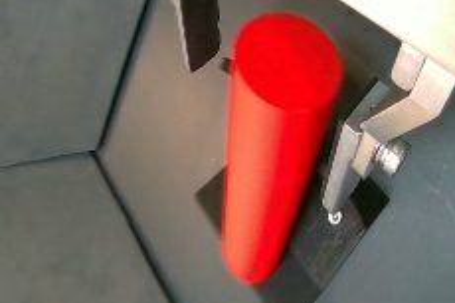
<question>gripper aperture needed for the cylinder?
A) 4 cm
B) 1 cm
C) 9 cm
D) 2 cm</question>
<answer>A) 4 cm</answer>
